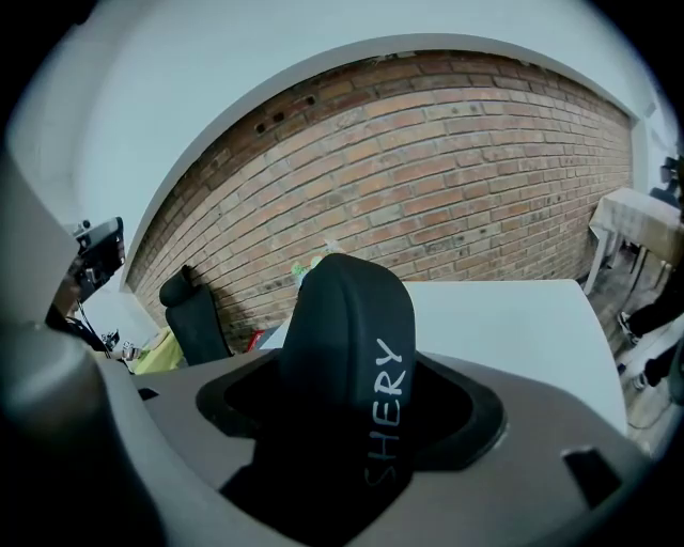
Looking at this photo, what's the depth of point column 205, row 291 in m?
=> around 0.709 m
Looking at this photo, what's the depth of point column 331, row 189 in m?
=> around 0.520 m
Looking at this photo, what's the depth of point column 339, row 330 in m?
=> around 0.083 m
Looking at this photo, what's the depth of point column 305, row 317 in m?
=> around 0.098 m
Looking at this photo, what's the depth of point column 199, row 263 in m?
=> around 0.733 m
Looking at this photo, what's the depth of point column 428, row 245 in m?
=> around 0.580 m
